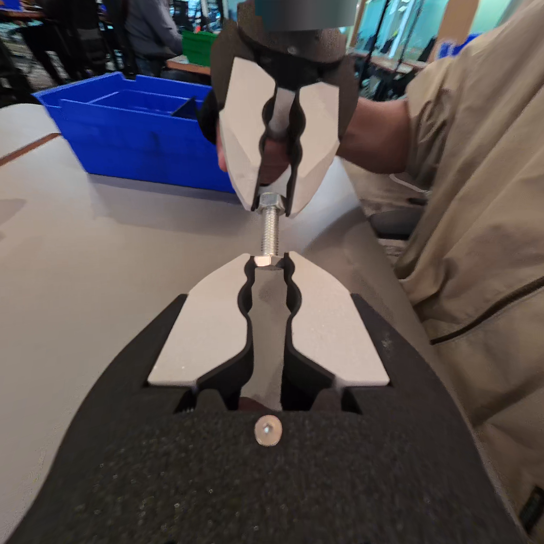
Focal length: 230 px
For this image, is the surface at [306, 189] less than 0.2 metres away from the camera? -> yes
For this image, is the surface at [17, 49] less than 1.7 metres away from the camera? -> no
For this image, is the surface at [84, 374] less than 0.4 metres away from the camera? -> yes
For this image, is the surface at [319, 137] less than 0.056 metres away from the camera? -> no
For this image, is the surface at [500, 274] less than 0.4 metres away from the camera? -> yes
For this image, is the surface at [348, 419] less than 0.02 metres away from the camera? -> no
